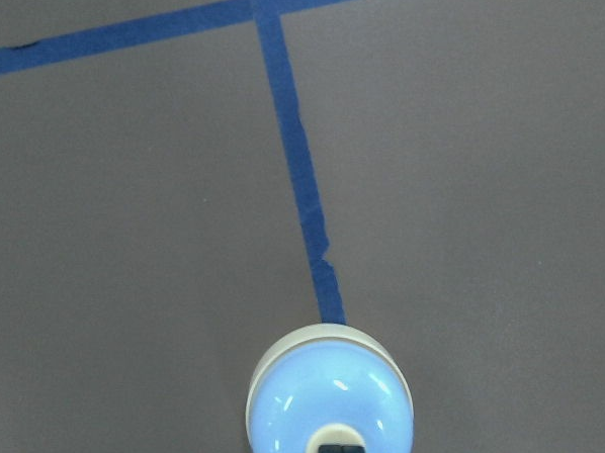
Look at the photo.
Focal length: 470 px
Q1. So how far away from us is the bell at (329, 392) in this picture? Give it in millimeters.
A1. 166 mm

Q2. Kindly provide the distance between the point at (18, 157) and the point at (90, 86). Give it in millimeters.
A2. 40 mm

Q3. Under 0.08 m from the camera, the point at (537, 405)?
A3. no

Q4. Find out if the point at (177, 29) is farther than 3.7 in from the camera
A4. yes

